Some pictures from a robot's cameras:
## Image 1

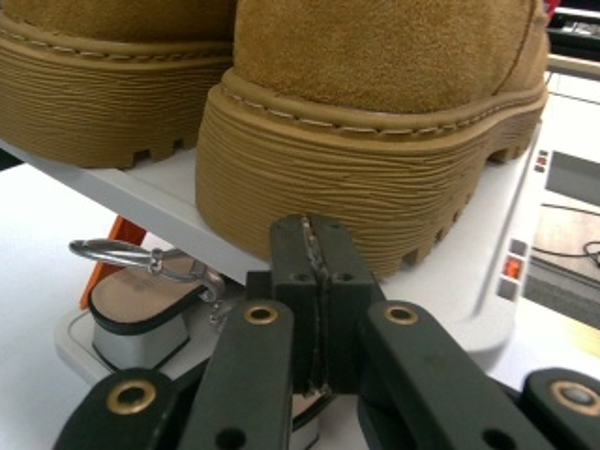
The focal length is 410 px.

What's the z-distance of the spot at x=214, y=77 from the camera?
17.5 centimetres
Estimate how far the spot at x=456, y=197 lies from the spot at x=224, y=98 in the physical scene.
7.1 centimetres
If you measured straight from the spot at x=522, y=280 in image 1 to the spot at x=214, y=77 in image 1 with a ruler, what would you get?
14.0 centimetres
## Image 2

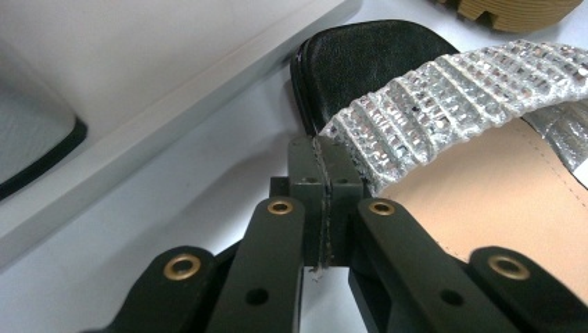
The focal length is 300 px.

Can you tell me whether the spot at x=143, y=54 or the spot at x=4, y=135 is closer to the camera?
The spot at x=4, y=135
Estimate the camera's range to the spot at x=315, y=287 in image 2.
10.1 centimetres
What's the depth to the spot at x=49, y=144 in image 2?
9.1 centimetres
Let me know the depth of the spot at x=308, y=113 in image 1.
11.4 centimetres
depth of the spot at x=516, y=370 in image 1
32.3 centimetres
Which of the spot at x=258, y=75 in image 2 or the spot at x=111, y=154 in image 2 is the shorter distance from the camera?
The spot at x=111, y=154 in image 2
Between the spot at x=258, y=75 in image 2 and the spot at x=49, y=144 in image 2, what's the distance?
7.7 centimetres
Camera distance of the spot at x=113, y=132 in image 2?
10.2 centimetres
